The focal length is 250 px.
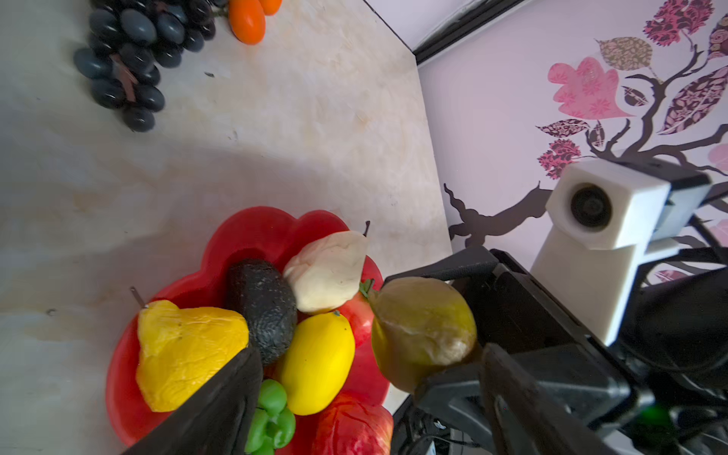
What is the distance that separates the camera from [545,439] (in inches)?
2.48

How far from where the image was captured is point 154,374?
13.2 centimetres

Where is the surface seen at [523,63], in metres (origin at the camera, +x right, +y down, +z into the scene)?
(0.388, -0.359, 0.629)

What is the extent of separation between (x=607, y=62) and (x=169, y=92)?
77.7 cm

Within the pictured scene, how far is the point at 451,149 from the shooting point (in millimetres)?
745

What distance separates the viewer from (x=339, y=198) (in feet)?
1.19

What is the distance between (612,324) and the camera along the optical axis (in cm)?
12.5

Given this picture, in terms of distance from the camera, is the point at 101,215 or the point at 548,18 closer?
the point at 101,215

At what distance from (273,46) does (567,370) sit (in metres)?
0.39

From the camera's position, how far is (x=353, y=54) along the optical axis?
46.0 centimetres

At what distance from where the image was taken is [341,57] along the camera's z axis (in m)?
0.43

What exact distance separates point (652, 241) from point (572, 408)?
0.255 feet

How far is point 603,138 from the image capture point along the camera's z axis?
54.3 cm

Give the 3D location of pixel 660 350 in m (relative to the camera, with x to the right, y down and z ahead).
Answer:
(0.175, 0.074, 0.152)

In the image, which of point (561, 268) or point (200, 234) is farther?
point (200, 234)

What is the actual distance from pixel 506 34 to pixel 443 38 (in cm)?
16.5

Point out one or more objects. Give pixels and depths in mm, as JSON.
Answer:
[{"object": "cream pear", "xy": [327, 272], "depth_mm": 230}, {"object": "avocado", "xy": [262, 303], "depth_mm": 192}, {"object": "bowl", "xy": [251, 228], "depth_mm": 209}]

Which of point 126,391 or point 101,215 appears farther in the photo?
point 101,215
